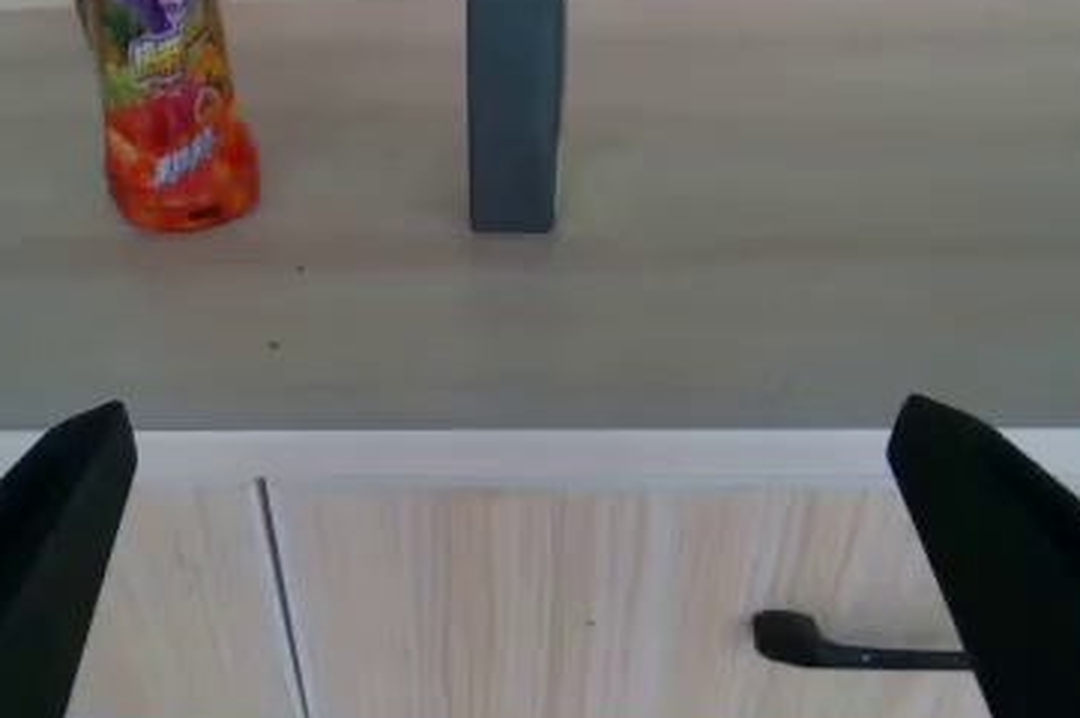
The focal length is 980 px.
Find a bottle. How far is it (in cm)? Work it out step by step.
Location: (183, 154)
Endpoints: (102, 85), (229, 69)
Apparent size = √((229 - 102)² + (85 - 69)²) = 128 px
Real size ≈ 4.8 cm
Distance from the camera = focal length · real size / apparent size = 980 · 4.8 / 128 = 36.8 cm
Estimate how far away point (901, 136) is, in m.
0.450
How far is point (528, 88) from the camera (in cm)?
35.3
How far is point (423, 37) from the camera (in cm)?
56.0
